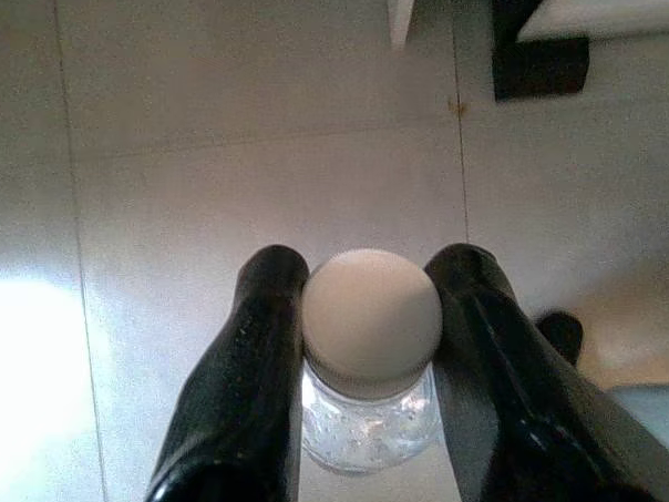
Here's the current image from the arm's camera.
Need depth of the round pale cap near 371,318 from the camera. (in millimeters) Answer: Its depth is about 82 mm.
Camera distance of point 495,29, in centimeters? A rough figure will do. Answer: Its depth is about 60 cm.
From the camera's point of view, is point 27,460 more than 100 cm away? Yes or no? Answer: No
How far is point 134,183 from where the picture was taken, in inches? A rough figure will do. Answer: Approximately 27 in.
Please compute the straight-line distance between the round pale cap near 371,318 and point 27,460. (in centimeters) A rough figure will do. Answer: It comes to 88 cm.
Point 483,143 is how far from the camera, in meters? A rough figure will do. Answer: 0.63 m or so.
